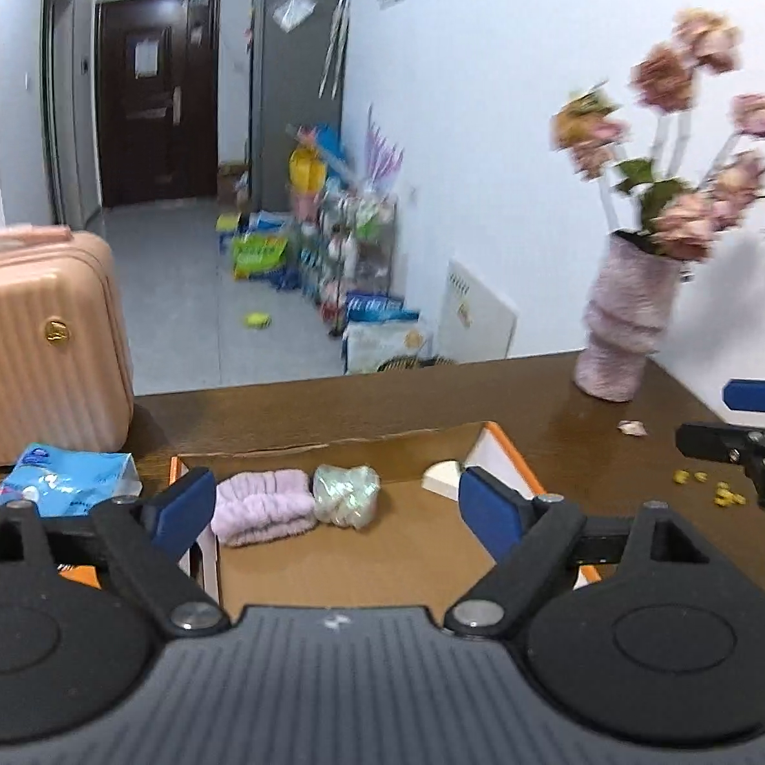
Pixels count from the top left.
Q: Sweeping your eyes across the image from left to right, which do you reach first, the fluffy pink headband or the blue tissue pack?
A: the blue tissue pack
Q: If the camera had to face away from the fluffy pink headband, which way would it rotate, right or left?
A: right
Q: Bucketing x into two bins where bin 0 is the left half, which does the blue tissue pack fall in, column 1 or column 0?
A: column 0
